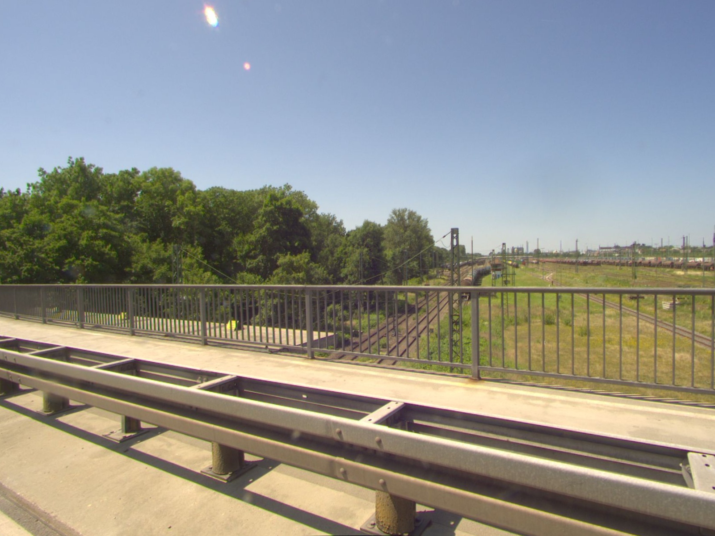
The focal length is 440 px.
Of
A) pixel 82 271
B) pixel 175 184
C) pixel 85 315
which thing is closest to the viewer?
pixel 85 315

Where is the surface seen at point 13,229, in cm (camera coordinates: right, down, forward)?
(-3203, -345, 4117)

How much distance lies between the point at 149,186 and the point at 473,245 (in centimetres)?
4645

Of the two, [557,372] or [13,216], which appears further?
[13,216]

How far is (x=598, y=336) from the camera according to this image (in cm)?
5159

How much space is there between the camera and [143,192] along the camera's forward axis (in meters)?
69.6

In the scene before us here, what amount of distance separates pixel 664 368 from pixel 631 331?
760 inches

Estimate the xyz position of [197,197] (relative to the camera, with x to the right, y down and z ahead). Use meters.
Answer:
(-24.63, -10.42, 68.06)

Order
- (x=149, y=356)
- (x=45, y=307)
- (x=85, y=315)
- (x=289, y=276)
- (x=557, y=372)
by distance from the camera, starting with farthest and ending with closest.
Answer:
(x=289, y=276), (x=557, y=372), (x=45, y=307), (x=85, y=315), (x=149, y=356)

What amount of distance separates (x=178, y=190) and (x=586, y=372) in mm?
56854

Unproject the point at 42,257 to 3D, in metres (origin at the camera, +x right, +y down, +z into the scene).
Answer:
(-26.79, -0.82, 37.56)

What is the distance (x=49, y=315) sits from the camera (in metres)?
11.4

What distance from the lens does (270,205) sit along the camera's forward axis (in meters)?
70.0

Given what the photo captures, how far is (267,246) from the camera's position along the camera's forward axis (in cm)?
6784

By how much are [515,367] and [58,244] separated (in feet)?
135

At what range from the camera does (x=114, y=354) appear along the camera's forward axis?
706 centimetres

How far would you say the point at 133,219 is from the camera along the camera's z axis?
203ft

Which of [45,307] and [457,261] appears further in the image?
[457,261]

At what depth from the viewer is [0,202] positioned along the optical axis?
159ft

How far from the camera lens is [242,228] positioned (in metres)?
72.5

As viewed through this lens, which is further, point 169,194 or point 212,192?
point 212,192

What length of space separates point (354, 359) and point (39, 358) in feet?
132

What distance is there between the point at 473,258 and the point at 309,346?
157 ft
